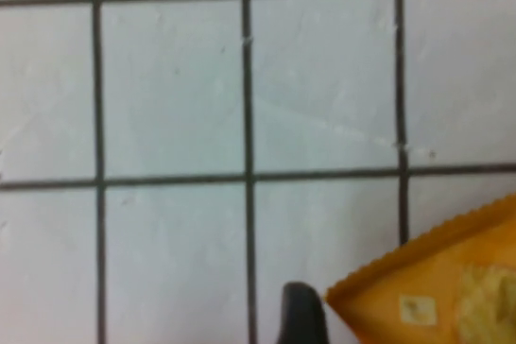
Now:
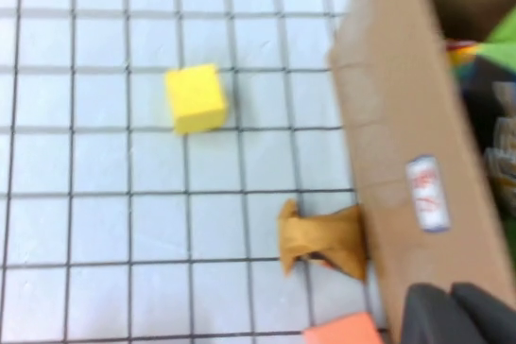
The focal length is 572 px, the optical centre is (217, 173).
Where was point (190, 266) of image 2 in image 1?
[403, 183]
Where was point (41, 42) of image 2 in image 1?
out of view
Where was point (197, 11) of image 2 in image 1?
out of view
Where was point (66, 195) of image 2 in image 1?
[83, 4]
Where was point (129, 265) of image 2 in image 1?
[248, 182]
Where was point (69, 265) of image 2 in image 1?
[103, 182]
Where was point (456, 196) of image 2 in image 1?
out of view
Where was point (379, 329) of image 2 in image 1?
out of view
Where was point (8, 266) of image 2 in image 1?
out of view
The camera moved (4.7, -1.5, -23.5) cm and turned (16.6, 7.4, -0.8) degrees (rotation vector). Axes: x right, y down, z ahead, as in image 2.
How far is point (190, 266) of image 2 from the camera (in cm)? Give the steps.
Same point in image 1: (403, 183)
Lens distortion: small
Without the rotation = (403, 183) rotated by (-16.6, -7.4, 0.8) degrees = (329, 354)
Shift in x = 329 − 190 = 139 px
Pixels from centre = 329 − 217 = 112 px
Depth = (focal length × move right − pixels from centre × move ahead) ÷ shift = (572 × 4.7 − 112 × (-23.5)) ÷ 139 = (2688.4 − (-2632)) ÷ 139 = 5320.4 ÷ 139 = 38.3 cm
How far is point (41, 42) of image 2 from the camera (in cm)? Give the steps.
Same point in image 1: out of view, so can't triangulate
Estimated depth ≈ 42.3 cm
